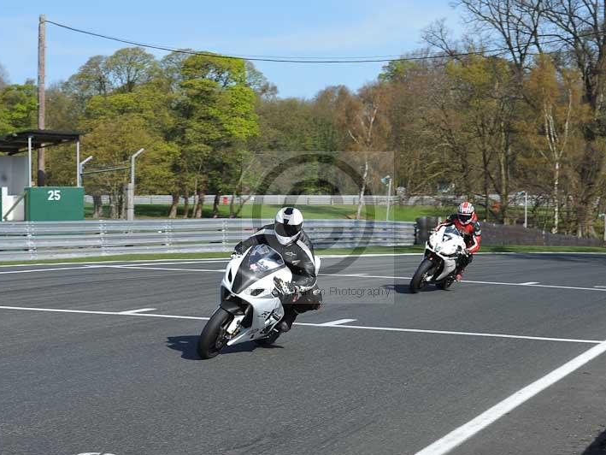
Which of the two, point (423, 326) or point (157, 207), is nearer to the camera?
point (423, 326)

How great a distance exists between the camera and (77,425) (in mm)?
5706

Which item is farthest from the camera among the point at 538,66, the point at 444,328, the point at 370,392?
the point at 538,66

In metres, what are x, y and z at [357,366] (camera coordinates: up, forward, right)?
(-1.39, 8.08, 0.55)

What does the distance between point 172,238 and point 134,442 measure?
62.8 ft

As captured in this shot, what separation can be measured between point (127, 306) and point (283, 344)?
3744mm

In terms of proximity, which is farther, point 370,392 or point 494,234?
point 494,234

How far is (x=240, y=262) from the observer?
8.09m

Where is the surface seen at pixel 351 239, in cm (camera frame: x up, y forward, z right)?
(-44, 2894, 174)

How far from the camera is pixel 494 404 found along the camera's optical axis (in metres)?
6.57

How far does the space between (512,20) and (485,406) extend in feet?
150

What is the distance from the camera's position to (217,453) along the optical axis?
5.12m

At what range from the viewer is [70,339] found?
363 inches

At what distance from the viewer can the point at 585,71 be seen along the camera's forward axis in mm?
46084

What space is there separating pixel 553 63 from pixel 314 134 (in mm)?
32041

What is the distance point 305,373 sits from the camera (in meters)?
7.73

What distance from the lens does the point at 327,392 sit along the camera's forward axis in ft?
22.6

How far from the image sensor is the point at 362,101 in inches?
2652

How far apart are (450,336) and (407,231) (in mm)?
22663

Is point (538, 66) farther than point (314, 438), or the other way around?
point (538, 66)

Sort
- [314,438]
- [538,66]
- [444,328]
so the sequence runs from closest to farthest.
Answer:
[314,438] → [444,328] → [538,66]

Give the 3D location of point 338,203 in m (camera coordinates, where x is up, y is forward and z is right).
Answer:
(2.19, 75.45, 3.35)

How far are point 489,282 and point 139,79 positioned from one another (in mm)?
63146
